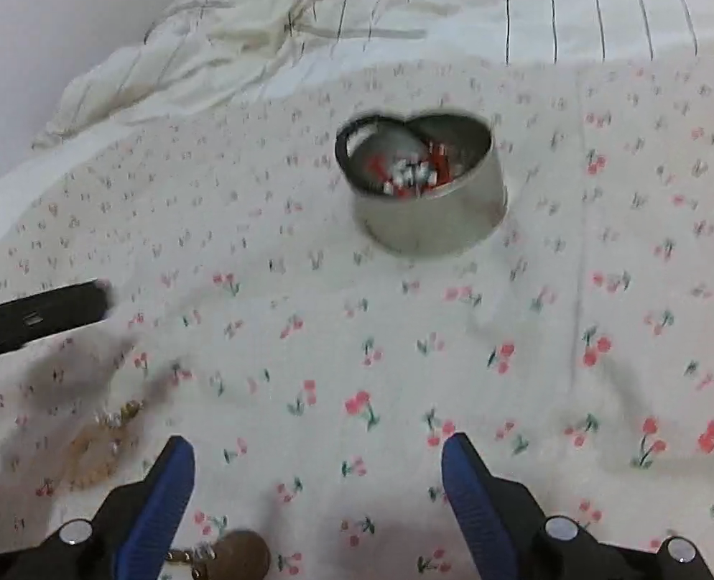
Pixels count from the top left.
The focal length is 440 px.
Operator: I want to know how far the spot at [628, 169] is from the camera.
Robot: I'd say 23.6 centimeters.
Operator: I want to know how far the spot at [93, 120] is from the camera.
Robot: I'd say 61.3 centimeters.
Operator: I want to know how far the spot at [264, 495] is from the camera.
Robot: I'd say 17.5 centimeters.
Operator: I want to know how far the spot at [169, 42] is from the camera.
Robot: I'd say 63.7 centimeters.
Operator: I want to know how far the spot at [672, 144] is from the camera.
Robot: I'd say 23.0 centimeters.
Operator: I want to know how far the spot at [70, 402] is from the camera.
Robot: I'd say 28.2 centimeters.
